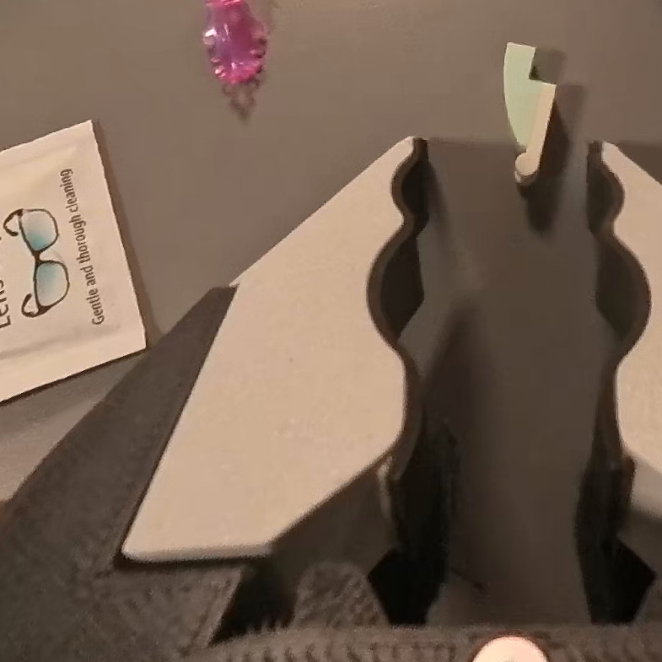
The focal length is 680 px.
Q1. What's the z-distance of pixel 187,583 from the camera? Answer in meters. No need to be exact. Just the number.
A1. 0.07

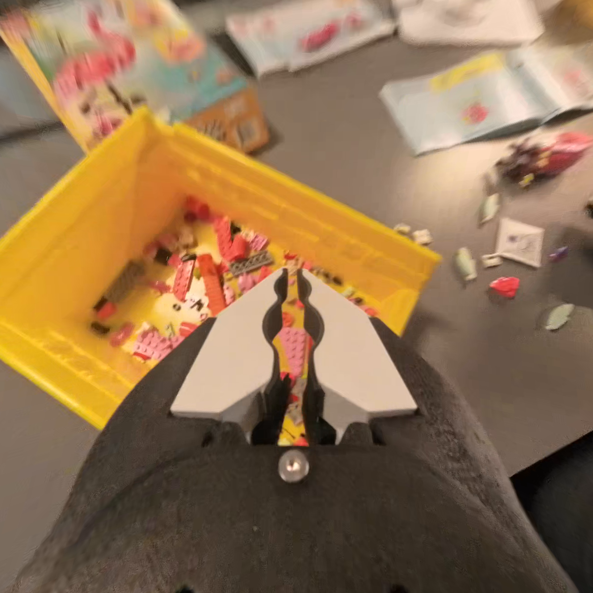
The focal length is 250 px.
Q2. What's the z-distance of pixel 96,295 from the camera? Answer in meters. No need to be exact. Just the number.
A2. 0.26

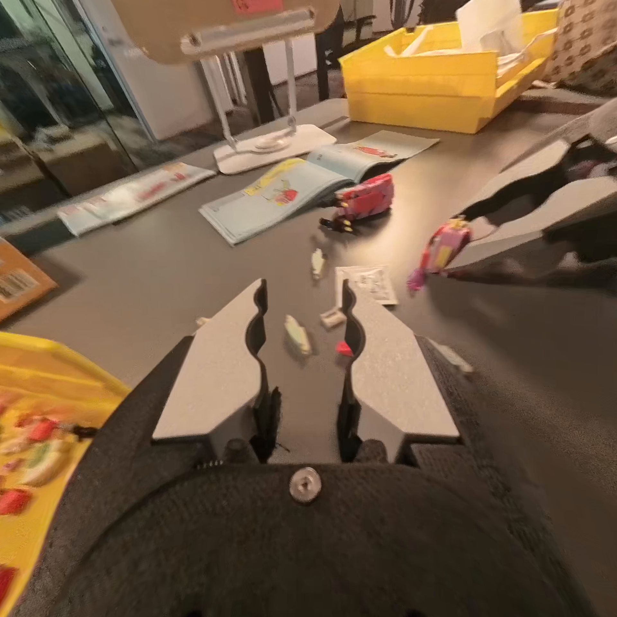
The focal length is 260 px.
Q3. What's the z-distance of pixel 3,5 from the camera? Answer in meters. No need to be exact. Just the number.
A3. 3.43

